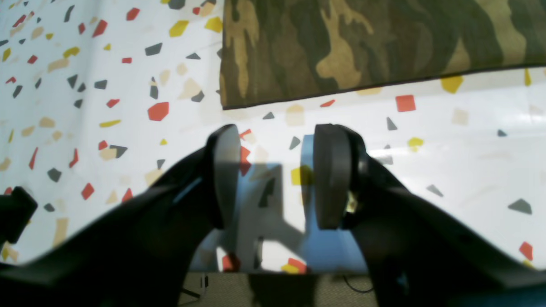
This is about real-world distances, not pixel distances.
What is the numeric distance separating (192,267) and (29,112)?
16.2 centimetres

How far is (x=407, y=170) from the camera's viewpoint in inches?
4.56

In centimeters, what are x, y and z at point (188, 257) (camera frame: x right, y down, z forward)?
(-2.8, 3.5, 8.3)

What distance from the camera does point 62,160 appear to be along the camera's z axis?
15.7 centimetres

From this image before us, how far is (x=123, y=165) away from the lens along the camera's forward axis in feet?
0.483

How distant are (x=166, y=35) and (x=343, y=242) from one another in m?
0.165

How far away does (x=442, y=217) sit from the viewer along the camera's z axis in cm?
5.8

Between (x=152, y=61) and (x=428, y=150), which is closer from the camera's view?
(x=428, y=150)

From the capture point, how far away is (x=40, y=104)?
173 millimetres

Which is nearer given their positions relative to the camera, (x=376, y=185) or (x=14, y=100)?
(x=376, y=185)

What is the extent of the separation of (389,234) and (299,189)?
0.195 ft

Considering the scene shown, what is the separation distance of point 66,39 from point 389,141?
22.9 centimetres

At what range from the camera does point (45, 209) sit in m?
0.151

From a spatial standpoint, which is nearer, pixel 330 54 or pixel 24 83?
pixel 330 54

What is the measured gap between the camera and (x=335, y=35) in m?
0.135

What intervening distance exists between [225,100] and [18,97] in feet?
0.528

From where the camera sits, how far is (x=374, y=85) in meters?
0.127

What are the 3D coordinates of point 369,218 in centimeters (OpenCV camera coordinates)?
(3.1, 2.1, 7.7)

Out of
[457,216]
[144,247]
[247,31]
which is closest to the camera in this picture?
[144,247]

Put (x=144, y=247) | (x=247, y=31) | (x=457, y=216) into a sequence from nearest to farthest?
(x=144, y=247) → (x=457, y=216) → (x=247, y=31)

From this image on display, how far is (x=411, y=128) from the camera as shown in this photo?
120mm

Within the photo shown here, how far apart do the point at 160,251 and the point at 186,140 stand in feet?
0.277

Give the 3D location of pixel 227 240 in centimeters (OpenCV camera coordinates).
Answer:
(-2.3, 4.4, 12.4)
